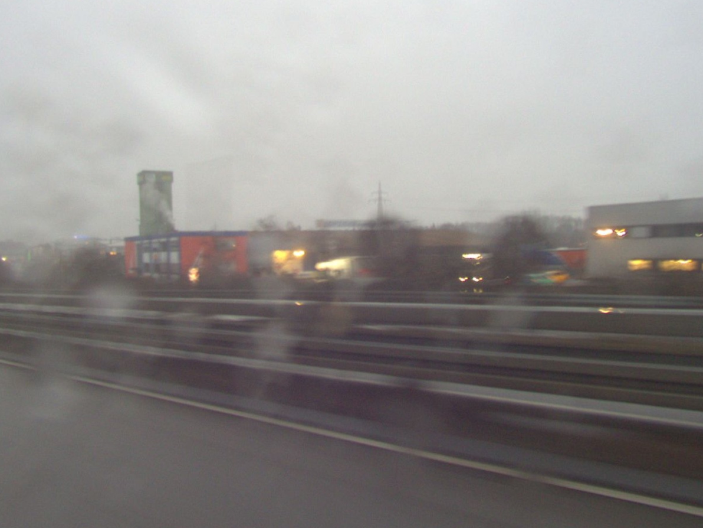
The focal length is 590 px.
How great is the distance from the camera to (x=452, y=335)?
21.0 feet

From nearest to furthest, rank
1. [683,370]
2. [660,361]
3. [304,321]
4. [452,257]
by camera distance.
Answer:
1. [683,370]
2. [660,361]
3. [304,321]
4. [452,257]

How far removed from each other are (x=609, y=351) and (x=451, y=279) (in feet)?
77.3

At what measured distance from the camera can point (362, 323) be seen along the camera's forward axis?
23.1 ft

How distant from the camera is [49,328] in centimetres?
1129

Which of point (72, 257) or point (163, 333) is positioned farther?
point (72, 257)

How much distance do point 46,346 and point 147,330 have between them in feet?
13.9

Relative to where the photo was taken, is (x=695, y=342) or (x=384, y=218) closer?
(x=695, y=342)

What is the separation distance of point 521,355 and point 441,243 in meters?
24.3

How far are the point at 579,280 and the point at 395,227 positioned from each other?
82.6 ft

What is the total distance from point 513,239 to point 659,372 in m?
41.3

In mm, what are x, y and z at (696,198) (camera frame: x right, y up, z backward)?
(36645, 6773, -65735)

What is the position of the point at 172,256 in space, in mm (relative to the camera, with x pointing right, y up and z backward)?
(-24142, 970, -77782)

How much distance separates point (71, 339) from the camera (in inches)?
422

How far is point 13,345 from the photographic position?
13.2m

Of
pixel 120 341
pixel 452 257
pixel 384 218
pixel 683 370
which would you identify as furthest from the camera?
pixel 384 218

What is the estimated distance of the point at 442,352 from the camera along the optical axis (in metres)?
5.99

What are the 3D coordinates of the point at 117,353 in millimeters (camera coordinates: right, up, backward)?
(-4578, -1691, -11162)

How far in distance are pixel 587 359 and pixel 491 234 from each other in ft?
139

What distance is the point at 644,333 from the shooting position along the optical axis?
516 cm

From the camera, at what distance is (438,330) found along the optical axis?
639cm

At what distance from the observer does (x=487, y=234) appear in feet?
154
